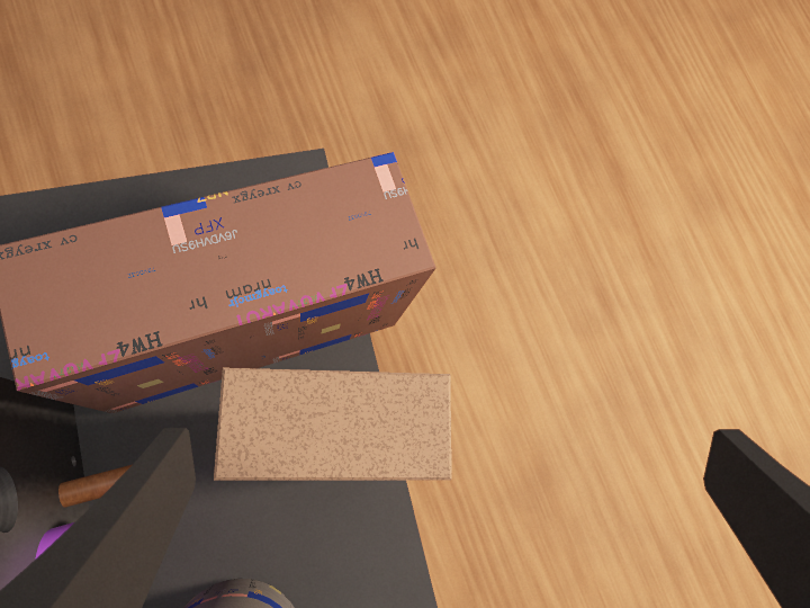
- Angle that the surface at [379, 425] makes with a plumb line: 90 deg
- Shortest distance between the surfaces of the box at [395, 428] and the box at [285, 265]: 2.2 centimetres
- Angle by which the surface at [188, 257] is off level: 0 deg
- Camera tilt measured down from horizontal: 73 deg
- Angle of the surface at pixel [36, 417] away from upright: 0 deg
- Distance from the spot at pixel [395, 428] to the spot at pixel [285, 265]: 8.8 centimetres
